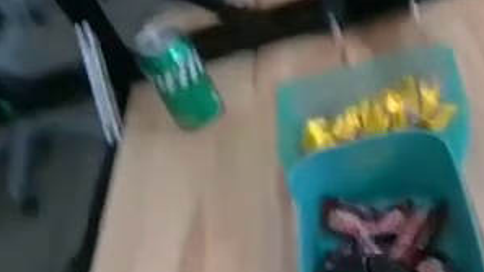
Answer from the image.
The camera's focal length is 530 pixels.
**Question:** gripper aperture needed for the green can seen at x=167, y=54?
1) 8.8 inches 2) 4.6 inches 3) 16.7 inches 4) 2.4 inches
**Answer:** 4

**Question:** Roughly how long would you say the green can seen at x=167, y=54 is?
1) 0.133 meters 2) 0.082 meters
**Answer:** 1

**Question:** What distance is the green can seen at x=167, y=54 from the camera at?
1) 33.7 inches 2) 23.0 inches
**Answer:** 2

